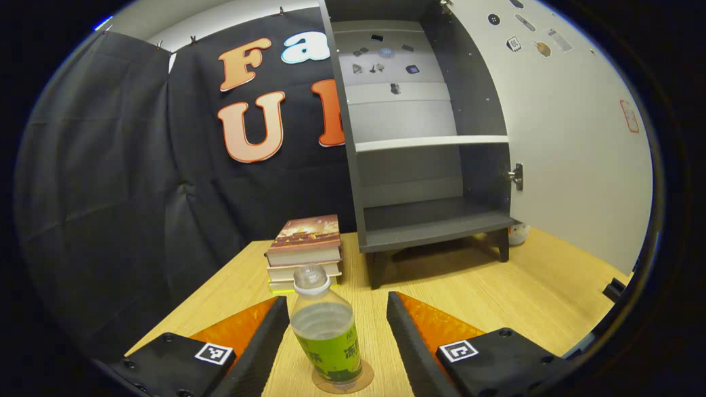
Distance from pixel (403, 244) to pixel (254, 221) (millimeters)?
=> approx 714mm
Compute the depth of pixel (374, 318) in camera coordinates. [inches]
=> That's 13.2in.
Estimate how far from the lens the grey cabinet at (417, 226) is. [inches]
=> I'd say 17.6in.
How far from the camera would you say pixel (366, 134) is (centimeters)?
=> 62.9cm, roughly.
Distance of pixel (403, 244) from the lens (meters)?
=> It's roughly 0.381m from the lens.
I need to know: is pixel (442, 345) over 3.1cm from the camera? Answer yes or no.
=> Yes
